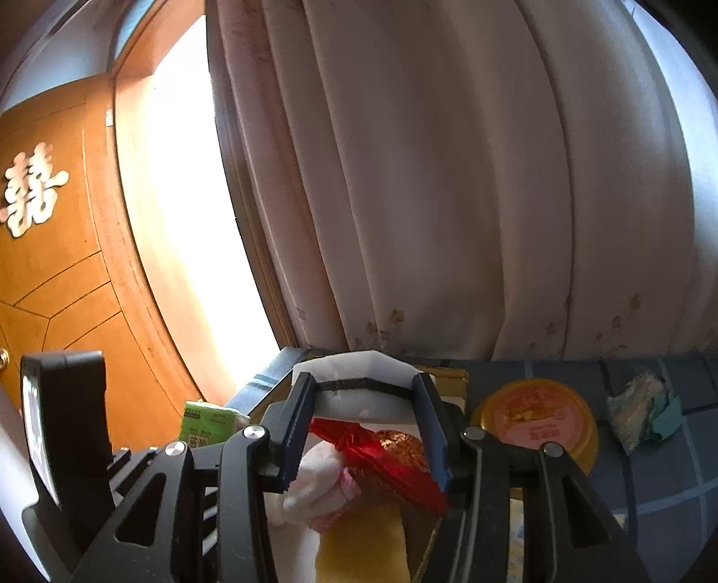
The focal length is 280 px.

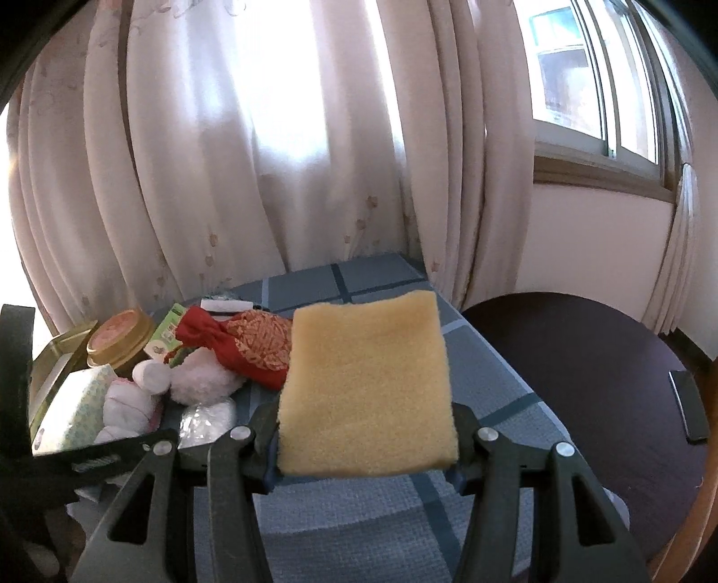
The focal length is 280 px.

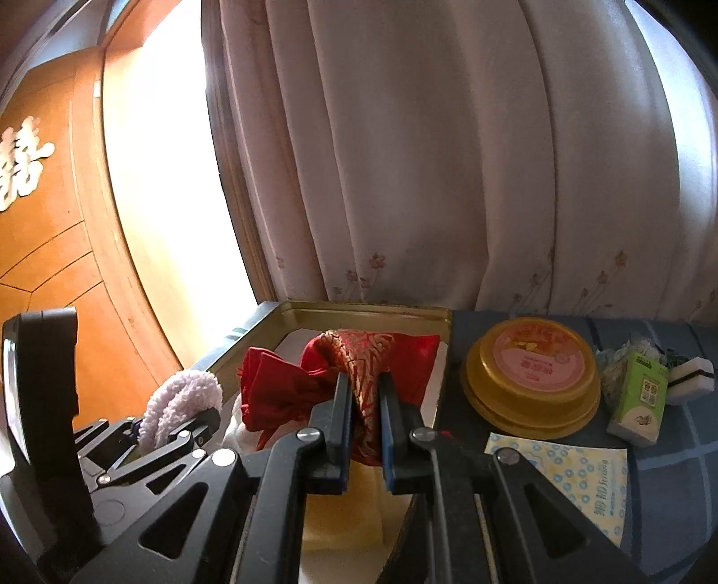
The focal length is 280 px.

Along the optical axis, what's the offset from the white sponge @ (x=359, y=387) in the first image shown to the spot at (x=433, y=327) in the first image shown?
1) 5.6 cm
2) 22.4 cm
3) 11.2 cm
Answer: 2
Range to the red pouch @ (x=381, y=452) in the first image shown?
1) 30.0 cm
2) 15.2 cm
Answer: 2
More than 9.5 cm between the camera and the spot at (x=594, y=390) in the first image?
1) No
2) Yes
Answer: 2
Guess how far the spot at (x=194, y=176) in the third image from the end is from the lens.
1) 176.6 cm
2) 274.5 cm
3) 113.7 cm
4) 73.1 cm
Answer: 4
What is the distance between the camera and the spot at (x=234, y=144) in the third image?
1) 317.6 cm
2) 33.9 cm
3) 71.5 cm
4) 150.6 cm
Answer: 2
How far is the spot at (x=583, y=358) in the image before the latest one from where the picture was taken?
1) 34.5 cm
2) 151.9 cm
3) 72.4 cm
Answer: 1
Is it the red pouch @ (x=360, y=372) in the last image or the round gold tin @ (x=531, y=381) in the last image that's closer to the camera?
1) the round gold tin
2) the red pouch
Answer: 2
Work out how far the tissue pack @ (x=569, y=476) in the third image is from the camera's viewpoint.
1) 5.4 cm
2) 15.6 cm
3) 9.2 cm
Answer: 3
